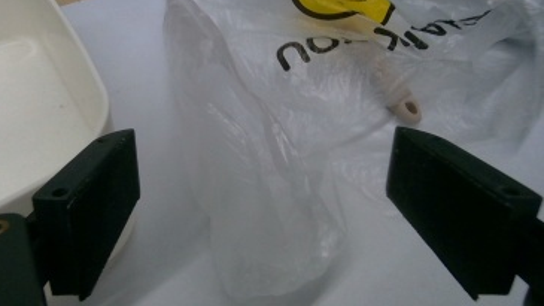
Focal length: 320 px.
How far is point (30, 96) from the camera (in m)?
0.266
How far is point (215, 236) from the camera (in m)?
0.192
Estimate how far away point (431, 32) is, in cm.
33.4
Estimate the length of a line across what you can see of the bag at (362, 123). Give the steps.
Real size ≈ 27.4 cm
Opposite edges: (184, 123), (532, 123)
Apparent size = 532 − 184 = 348 px
